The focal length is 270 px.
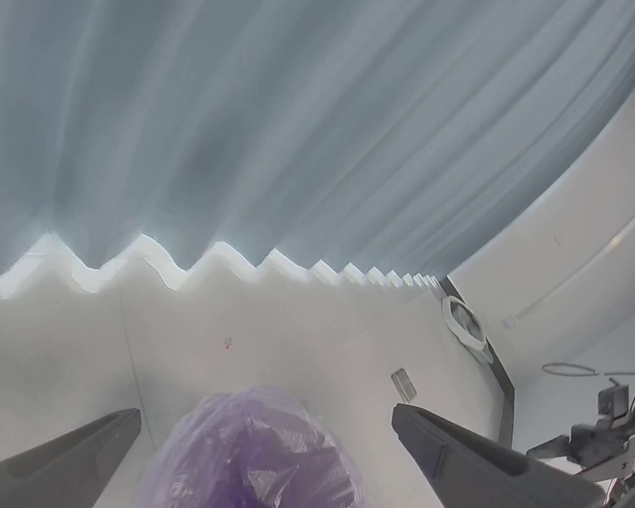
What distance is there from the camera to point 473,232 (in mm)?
1468

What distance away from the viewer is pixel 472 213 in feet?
4.008

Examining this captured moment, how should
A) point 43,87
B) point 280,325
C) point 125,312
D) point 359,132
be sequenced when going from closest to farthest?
point 43,87, point 125,312, point 359,132, point 280,325

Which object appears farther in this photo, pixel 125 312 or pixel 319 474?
pixel 125 312

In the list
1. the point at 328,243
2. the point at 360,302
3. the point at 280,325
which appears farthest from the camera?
the point at 360,302

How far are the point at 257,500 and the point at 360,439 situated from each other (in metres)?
0.462

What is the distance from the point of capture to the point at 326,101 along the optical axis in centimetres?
49.9

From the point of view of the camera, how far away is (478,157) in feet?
2.750

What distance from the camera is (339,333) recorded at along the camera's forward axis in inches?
32.88

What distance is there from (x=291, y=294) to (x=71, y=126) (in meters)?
0.682

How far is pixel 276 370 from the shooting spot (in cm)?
57.8

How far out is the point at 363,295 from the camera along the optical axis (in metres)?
1.121

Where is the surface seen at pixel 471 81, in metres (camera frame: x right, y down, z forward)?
(0.377, -0.407, 0.556)

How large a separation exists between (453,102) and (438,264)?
49.03 inches

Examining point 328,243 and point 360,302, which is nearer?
point 328,243

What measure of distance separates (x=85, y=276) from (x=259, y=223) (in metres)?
0.418

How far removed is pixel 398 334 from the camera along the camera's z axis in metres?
1.107

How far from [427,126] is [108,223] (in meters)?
0.712

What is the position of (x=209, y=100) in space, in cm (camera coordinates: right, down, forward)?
(-15.9, -24.7, 37.4)

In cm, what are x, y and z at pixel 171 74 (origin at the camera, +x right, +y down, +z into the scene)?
(-15.5, -21.2, 24.8)

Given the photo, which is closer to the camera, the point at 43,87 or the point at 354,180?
the point at 43,87

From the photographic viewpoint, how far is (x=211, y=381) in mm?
453
